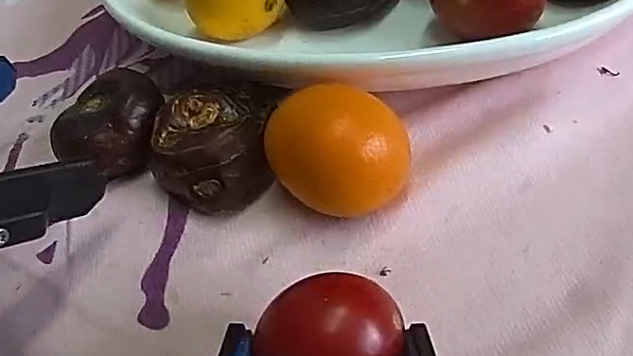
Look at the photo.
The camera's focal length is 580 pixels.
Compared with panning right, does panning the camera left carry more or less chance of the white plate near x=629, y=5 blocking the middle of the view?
less
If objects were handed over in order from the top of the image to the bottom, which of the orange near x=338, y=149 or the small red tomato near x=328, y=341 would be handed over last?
the small red tomato
